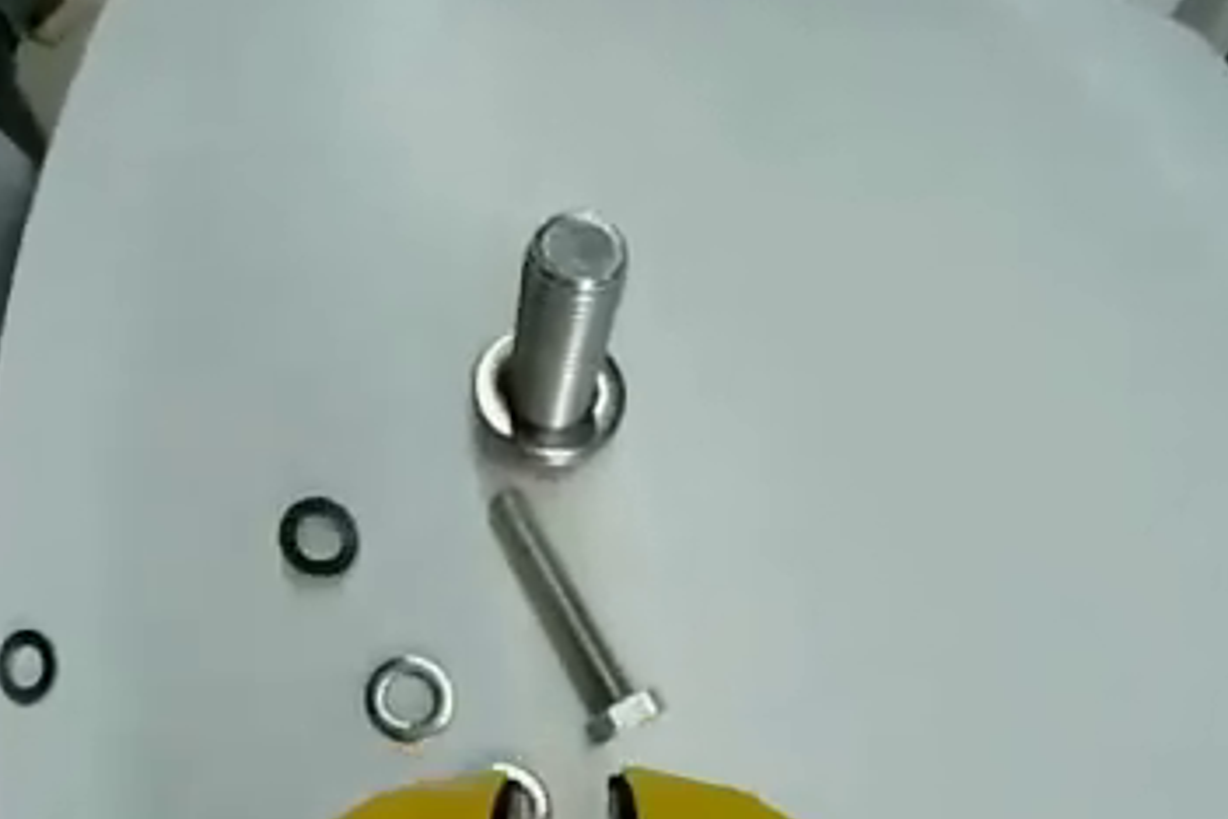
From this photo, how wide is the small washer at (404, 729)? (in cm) 1.9
